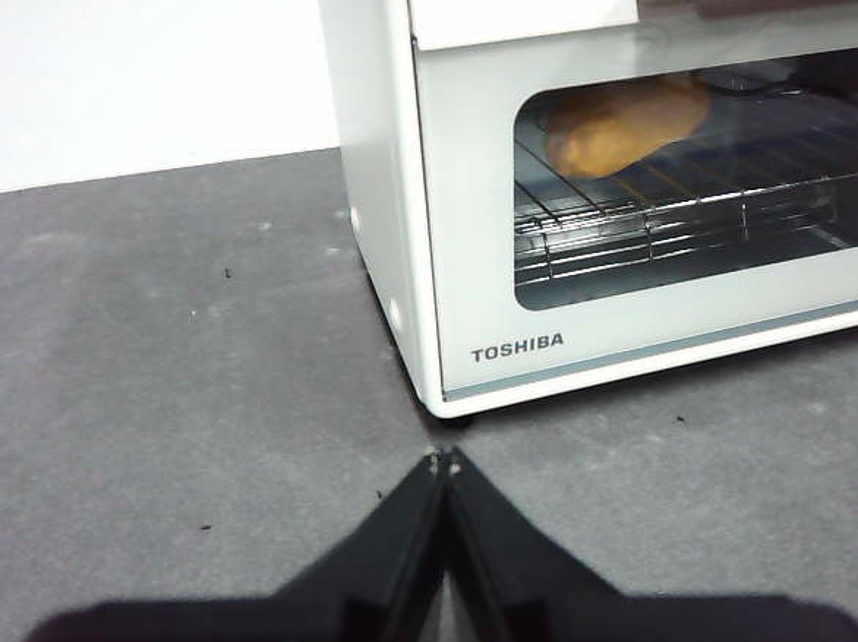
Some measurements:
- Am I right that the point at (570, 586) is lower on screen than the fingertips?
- Yes.
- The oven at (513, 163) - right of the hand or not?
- Yes
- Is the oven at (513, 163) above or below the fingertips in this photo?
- The oven at (513, 163) appears above the fingertips in the photo.
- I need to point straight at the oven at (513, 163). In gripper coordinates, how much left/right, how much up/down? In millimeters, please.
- To line the gripper up with the oven at (513, 163) in its own frame, it should move 23 mm right and 46 mm up.
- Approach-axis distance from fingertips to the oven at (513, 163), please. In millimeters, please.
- The gripper's remaining advance to be level with the oven at (513, 163) is 134 mm.
